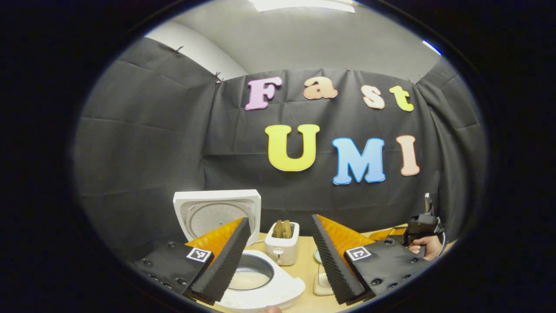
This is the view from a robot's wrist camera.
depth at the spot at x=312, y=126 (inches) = 35.3
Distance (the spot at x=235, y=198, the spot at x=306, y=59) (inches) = 108.3
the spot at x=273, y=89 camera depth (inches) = 39.5
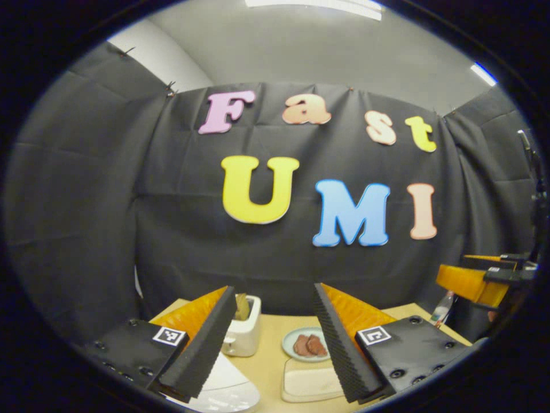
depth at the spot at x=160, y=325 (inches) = 2.7
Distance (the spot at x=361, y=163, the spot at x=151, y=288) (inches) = 54.5
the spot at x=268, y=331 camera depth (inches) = 23.0
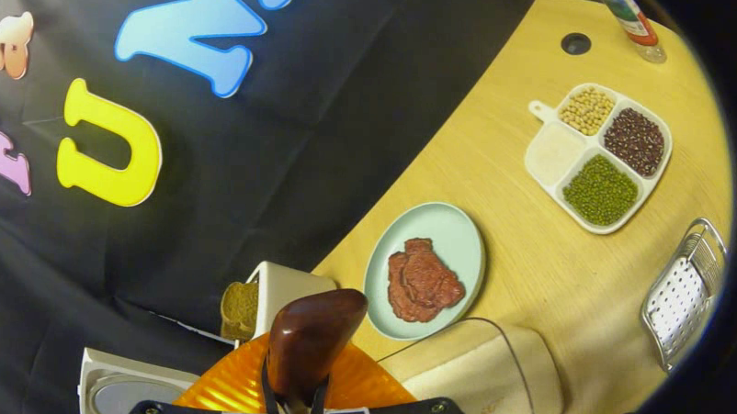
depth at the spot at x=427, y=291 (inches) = 14.5
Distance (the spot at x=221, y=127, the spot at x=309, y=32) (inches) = 10.2
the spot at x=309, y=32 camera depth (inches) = 15.8
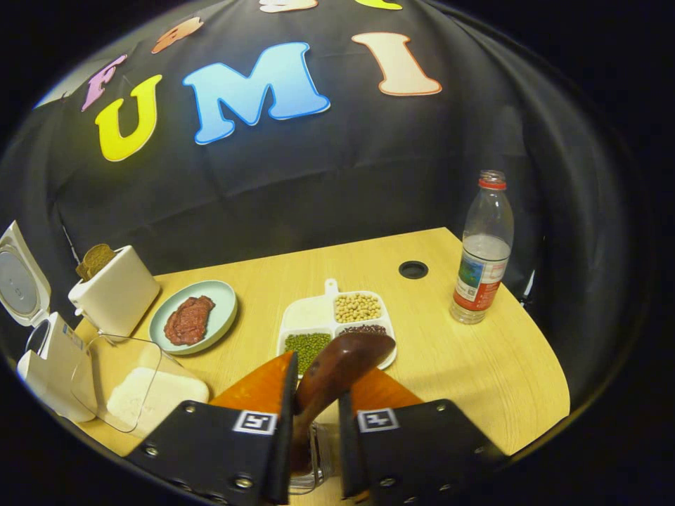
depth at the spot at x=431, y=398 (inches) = 7.4
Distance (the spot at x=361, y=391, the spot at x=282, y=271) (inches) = 15.9
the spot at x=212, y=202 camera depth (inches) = 19.7
